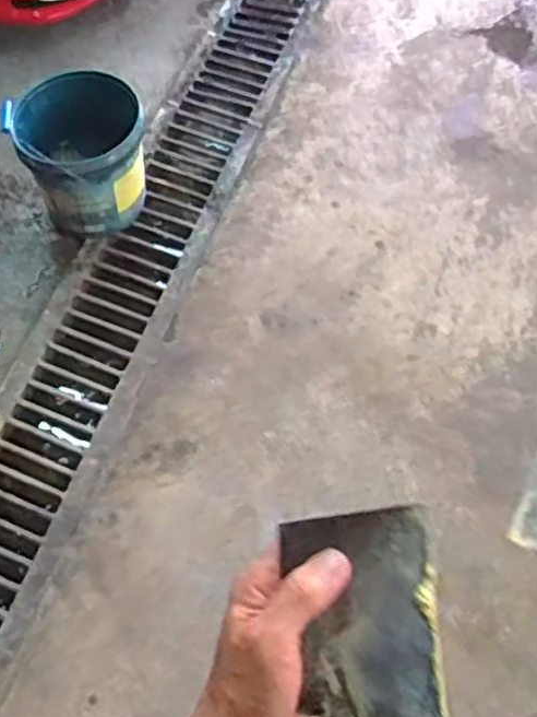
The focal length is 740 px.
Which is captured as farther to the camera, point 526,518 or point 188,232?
point 188,232

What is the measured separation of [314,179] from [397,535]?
1.662 metres

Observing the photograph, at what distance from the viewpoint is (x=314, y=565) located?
449 millimetres

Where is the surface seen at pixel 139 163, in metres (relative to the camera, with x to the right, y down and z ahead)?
(-0.312, -0.473, 1.728)

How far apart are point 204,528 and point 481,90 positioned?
153.0 centimetres

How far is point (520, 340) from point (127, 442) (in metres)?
0.945

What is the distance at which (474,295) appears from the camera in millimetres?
1858

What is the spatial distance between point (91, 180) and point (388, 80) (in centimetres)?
102.5

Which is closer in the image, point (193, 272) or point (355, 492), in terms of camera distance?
point (355, 492)

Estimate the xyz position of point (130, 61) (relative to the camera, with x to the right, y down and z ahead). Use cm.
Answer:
(-42.0, -91.1, 215.5)

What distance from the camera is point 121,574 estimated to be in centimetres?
151.6

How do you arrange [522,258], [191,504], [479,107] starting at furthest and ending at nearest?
1. [479,107]
2. [522,258]
3. [191,504]

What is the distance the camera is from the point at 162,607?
1.494 m

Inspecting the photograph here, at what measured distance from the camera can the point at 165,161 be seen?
201.0cm

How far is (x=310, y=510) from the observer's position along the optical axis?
160.1 cm

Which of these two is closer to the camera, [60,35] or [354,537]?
[354,537]

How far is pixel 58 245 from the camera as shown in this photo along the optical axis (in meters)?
1.843

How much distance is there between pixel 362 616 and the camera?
1.489 feet

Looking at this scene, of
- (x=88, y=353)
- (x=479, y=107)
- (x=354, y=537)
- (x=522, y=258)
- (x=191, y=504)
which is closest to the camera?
(x=354, y=537)

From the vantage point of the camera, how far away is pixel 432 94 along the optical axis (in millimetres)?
2190

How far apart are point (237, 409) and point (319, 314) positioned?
314 millimetres

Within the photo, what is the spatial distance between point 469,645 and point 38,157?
4.296 ft

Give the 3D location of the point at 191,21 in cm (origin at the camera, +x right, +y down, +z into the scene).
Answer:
(-24.4, -108.9, 227.7)
